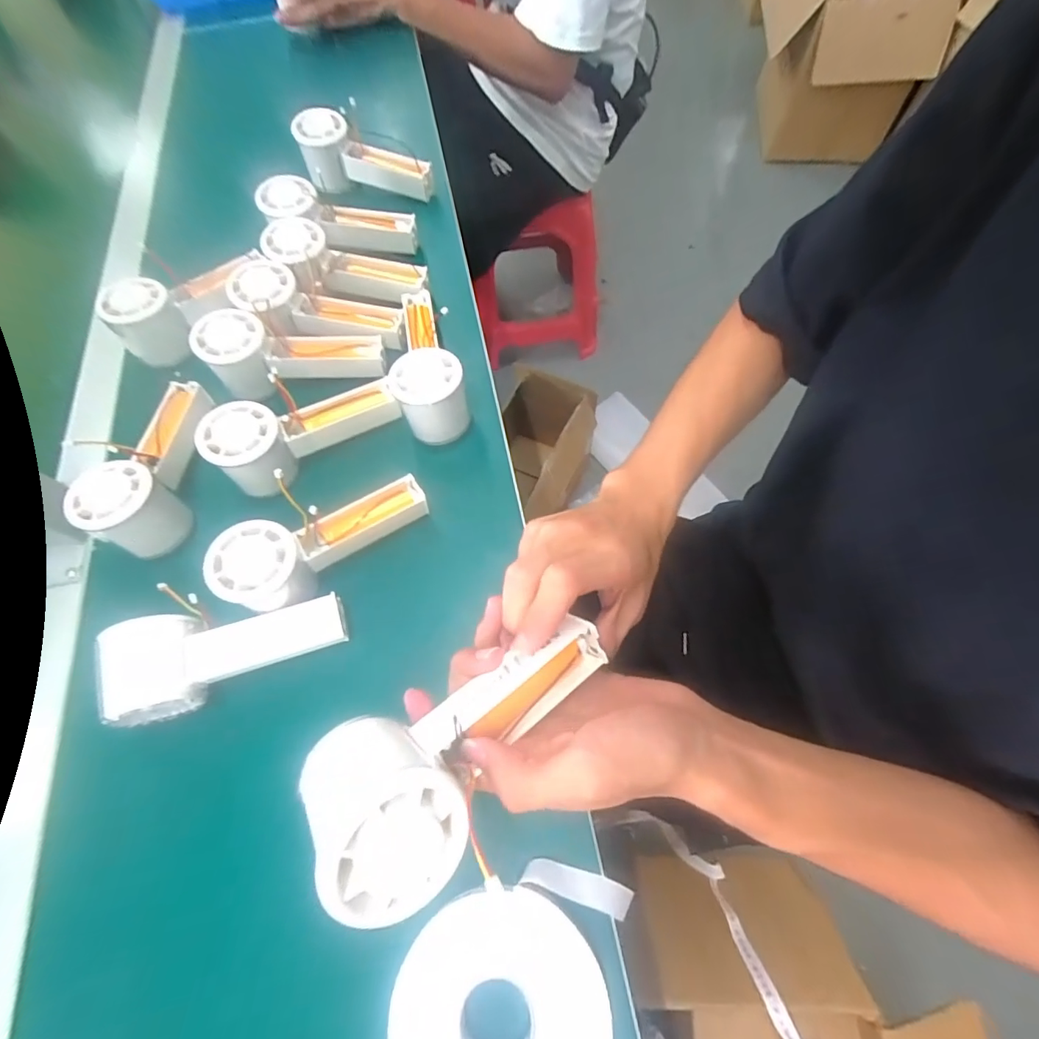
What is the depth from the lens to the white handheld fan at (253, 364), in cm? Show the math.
Edge pixels: (189, 333), (384, 374)
Real span parallel to the image plane ≈ 17.5 cm
Apparent span = √((384 − 189)² + (374 − 333)²) = 199 px
Focal length ≈ 490 px
Distance from the camera = focal length × real span ÷ apparent span = 490 × 17.5 ÷ 199 = 43.1 cm
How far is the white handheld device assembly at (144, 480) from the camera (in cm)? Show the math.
Edge pixels: (212, 399), (81, 531)
Real span parallel to the image plane ≈ 14.9 cm
Apparent span = √((212 − 81)² + (531 − 399)²) = 186 px
Distance from the camera = focal length × real span ÷ apparent span = 490 × 14.9 ÷ 186 = 39.3 cm
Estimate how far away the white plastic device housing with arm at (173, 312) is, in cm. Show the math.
Edge pixels: (99, 293), (261, 257)
Real span parallel to the image plane ≈ 15.8 cm
Apparent span = √((261 − 99)² + (293 − 257)²) = 166 px
Distance from the camera = focal length × real span ÷ apparent span = 490 × 15.8 ÷ 166 = 46.6 cm
